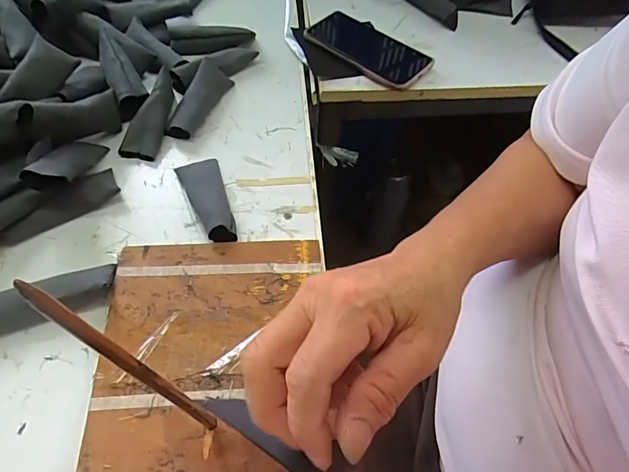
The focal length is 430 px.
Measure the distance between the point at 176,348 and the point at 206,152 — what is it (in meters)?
0.221

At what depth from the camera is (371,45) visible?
0.722m

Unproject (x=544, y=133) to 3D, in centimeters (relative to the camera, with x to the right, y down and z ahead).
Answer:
(16.5, -7.3, 30.7)

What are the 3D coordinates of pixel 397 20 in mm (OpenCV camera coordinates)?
(116, -301, 598)

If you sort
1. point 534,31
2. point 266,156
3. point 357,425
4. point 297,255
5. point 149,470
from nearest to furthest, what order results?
point 357,425, point 149,470, point 297,255, point 266,156, point 534,31

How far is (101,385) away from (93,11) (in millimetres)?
460

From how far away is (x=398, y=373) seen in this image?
180 millimetres

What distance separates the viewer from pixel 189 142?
0.473 meters

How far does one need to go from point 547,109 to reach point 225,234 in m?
0.277

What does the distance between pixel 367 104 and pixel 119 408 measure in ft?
1.419

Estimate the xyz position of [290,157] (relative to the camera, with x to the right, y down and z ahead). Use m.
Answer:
(-0.026, -0.085, 0.465)

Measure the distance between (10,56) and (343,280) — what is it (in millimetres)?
507

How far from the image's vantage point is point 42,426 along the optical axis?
313 mm

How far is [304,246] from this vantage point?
1.287 ft

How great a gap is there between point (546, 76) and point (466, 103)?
10.1 centimetres

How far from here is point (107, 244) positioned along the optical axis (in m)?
0.399

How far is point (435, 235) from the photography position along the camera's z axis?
0.778ft

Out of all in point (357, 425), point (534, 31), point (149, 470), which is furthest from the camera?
point (534, 31)

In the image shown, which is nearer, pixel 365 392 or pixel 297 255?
pixel 365 392

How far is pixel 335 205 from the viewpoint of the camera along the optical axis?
3.074 ft

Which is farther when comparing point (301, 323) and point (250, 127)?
point (250, 127)

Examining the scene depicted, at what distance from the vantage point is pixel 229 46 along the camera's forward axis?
1.769 ft

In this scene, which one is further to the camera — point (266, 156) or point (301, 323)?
point (266, 156)
